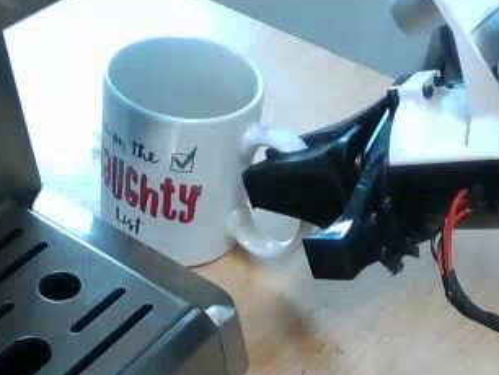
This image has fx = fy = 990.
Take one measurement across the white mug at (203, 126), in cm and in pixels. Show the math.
True size ≈ 11.5 cm
Opposite edges: (203, 39), (203, 263)
Apparent size = 263 - 39 = 224 px
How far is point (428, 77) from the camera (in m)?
0.420
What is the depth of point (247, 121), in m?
0.471
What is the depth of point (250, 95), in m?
0.488
